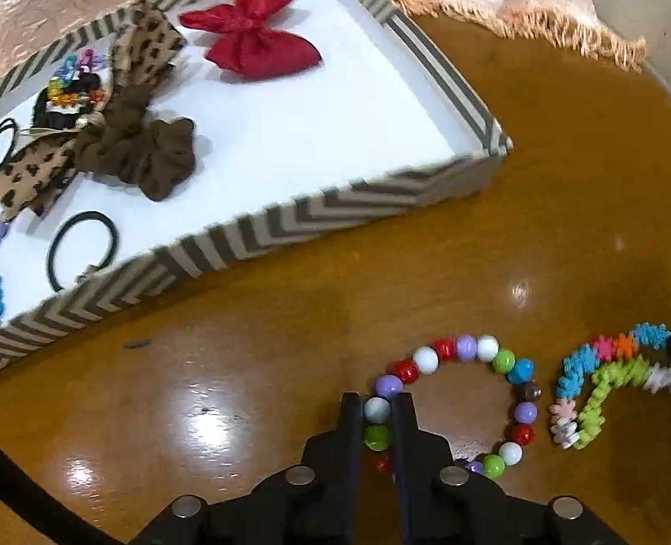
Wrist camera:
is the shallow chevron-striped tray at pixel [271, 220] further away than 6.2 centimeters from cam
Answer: Yes
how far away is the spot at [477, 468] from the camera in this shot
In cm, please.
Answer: 11.1
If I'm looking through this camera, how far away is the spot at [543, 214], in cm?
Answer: 17.0
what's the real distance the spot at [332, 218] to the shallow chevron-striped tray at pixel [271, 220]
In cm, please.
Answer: 2.7
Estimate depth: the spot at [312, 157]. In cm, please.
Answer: 17.3
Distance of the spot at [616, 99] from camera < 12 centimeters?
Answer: No
